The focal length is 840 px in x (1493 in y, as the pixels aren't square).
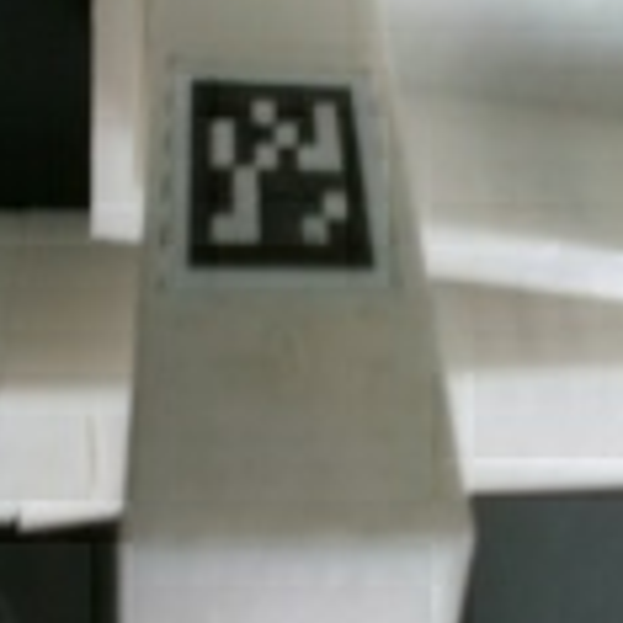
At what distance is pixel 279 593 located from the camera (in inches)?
2.89

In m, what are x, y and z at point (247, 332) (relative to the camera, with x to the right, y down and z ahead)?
(-0.006, 0.001, 0.082)

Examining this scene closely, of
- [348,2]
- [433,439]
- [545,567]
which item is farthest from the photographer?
[545,567]

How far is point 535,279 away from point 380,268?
0.08 meters

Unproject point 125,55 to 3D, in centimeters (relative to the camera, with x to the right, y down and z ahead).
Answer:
(-3.0, -2.3, 13.5)

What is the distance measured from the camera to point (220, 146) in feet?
0.31

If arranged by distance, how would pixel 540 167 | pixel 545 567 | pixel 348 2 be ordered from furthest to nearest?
1. pixel 545 567
2. pixel 540 167
3. pixel 348 2

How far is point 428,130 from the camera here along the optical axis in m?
0.17

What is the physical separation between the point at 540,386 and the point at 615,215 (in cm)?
2.4

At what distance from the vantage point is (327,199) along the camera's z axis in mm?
92

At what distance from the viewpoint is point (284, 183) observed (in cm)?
9.3

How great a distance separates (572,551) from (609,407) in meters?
0.08

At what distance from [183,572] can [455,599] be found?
24 mm

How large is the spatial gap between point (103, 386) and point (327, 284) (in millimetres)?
86

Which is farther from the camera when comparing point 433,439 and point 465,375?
point 465,375

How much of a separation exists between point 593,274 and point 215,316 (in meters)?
0.10

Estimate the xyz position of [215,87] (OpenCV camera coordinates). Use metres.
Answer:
(-0.011, -0.015, 0.100)

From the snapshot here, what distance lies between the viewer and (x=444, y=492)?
0.248 feet

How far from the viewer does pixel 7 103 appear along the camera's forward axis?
0.549 ft

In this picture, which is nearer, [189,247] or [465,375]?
[189,247]

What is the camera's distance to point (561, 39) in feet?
0.56

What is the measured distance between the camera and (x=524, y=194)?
162mm

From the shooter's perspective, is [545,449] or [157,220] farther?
[545,449]
